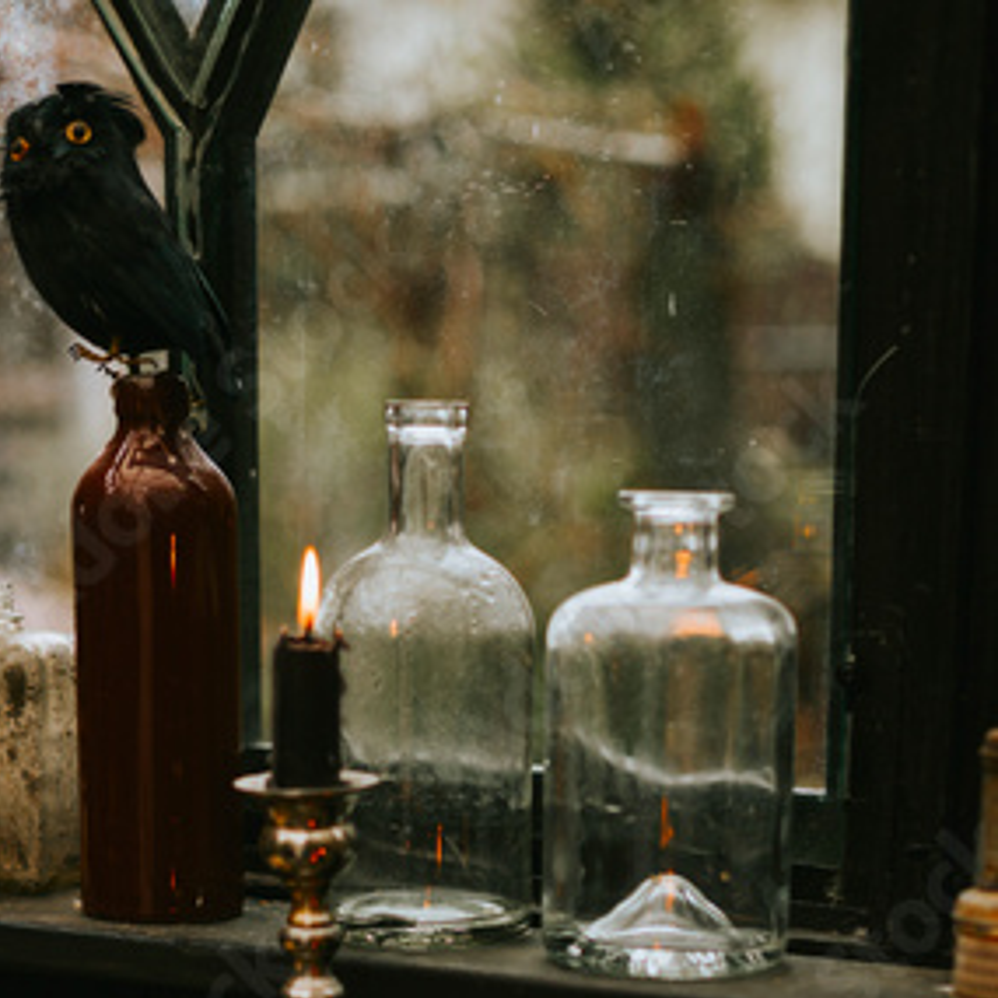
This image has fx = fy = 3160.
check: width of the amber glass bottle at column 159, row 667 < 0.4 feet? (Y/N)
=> Y
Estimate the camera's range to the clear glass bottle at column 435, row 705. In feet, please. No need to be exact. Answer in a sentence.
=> The image puts the clear glass bottle at column 435, row 705 at a depth of 5 feet.
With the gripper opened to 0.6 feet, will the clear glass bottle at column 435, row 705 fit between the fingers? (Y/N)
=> Y
